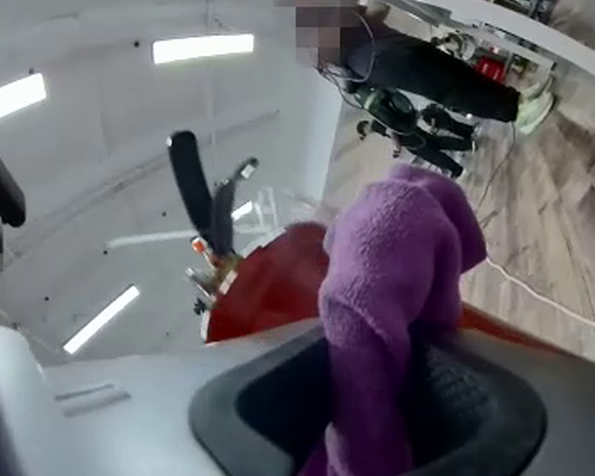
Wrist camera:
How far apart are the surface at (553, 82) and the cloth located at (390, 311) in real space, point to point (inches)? 59.6in
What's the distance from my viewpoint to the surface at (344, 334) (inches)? 3.3in
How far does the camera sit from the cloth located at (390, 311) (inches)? 3.1in
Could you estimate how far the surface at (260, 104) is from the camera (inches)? 162.8in
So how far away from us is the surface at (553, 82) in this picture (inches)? 27.2in
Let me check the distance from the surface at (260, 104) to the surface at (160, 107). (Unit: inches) 69.4in
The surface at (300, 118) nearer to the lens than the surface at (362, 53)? No
